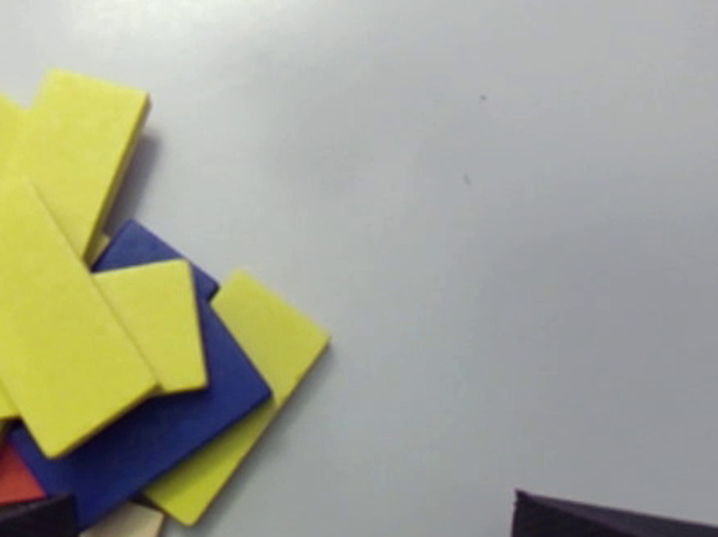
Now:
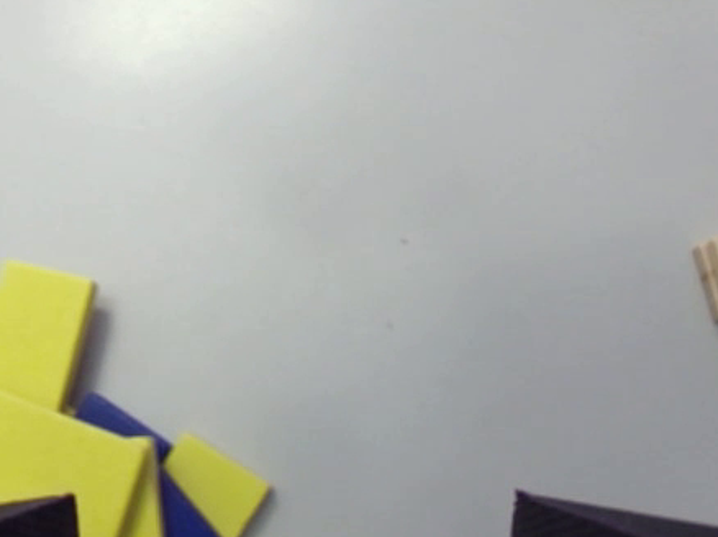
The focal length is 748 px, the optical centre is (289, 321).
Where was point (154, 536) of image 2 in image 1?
[197, 378]
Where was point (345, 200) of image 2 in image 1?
[423, 51]
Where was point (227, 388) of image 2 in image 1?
[286, 229]
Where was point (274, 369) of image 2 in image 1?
[340, 213]
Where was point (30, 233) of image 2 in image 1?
[76, 56]
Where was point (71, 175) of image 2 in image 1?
[128, 2]
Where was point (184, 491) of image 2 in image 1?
[232, 334]
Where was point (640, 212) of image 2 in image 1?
[715, 106]
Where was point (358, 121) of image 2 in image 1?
out of view
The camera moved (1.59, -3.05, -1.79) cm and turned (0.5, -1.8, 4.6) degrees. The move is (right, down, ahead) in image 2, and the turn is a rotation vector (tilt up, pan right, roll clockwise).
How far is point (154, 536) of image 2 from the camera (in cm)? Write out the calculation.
Match in image 1: (197, 378)
Lens distortion: too large to triangulate
Depth: about 13.6 cm
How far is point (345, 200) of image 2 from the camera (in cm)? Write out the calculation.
Match in image 1: (423, 51)
Lens distortion: too large to triangulate
Depth: about 16.5 cm
